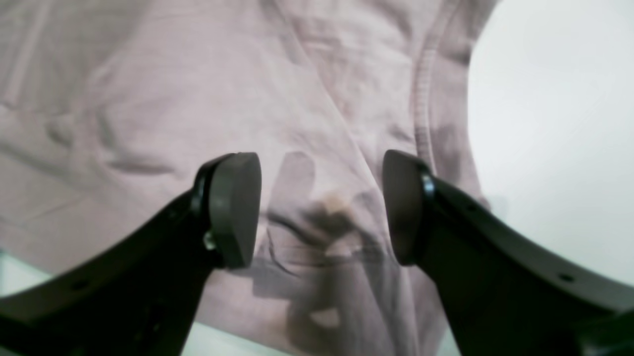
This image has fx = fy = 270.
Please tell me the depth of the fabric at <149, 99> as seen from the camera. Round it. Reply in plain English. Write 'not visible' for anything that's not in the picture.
Relative to the camera, the fabric at <149, 99> sits at a depth of 7 inches.
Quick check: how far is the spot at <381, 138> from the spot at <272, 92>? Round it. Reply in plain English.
Going straight from the spot at <381, 138> to the spot at <272, 92> covers 3 inches.
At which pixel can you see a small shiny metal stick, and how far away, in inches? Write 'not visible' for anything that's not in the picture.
not visible
